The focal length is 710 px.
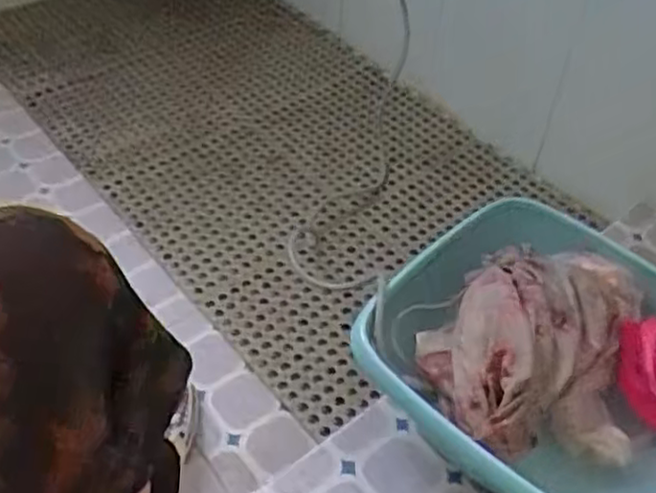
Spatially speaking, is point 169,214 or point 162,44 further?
point 162,44

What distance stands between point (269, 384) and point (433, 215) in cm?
39.7

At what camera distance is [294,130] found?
1.230 metres

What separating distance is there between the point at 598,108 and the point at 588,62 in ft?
0.244

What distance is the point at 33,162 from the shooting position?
1.195 metres

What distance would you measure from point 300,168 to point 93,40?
0.740 m

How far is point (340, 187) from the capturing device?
3.750ft

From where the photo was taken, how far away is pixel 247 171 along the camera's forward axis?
3.762 ft

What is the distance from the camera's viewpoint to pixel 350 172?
1171 mm

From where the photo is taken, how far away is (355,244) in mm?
1052

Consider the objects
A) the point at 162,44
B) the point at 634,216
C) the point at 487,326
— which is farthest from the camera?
the point at 162,44

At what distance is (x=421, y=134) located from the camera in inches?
47.52

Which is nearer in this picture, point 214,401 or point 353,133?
point 214,401

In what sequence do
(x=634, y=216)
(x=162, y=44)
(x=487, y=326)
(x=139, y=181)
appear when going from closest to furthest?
(x=487, y=326), (x=634, y=216), (x=139, y=181), (x=162, y=44)

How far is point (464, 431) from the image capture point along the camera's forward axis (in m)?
0.613

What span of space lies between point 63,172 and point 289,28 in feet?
1.696

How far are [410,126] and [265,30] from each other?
37.3 centimetres

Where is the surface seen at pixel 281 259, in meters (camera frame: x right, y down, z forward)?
(-0.067, 0.019, 1.022)

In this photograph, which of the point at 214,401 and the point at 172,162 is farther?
the point at 172,162

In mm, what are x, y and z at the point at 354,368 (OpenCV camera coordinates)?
(34, 154, 894)

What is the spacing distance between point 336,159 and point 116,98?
1.274ft

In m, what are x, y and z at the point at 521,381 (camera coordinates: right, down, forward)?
(0.166, 0.116, 0.603)

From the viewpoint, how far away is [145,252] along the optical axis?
1.038 meters
